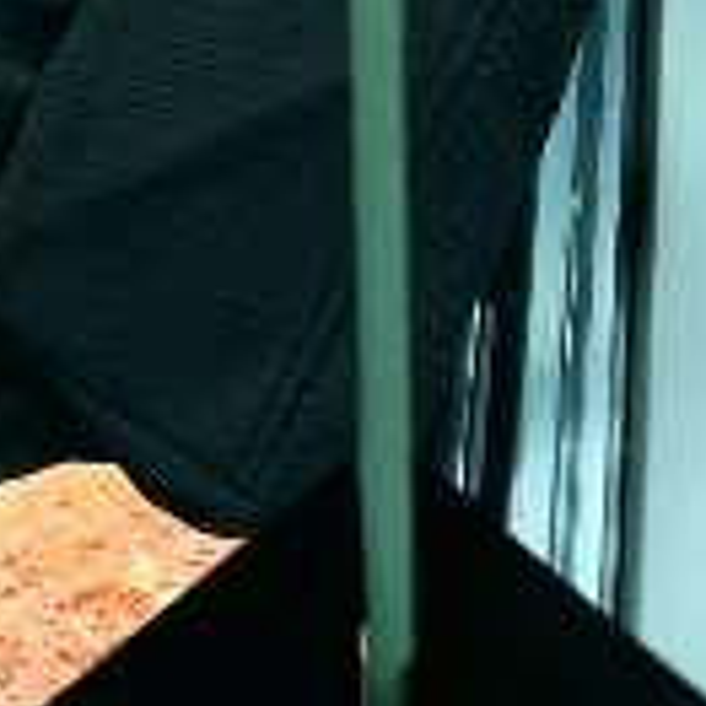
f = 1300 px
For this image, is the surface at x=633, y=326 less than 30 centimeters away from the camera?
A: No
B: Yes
A
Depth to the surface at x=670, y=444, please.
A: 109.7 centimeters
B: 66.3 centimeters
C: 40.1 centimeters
C
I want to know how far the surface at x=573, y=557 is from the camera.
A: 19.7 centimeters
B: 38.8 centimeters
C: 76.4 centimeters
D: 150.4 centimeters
B
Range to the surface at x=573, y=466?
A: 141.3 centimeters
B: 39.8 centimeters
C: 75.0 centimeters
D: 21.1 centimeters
B
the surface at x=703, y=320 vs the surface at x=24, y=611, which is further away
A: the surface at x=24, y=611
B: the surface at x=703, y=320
B
